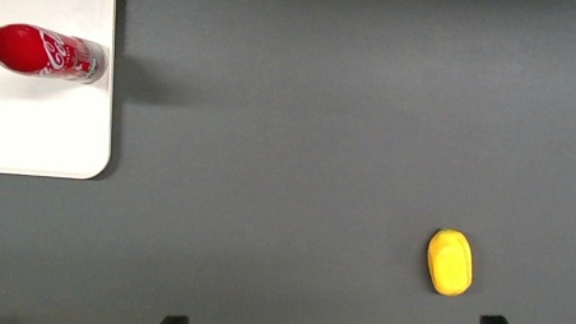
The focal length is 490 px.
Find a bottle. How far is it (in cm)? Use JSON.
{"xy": [29, 50], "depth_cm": 47.0}
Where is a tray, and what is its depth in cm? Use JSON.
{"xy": [15, 124], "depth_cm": 60.0}
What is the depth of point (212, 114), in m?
0.60
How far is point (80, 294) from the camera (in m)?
0.62
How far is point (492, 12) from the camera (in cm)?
59.7
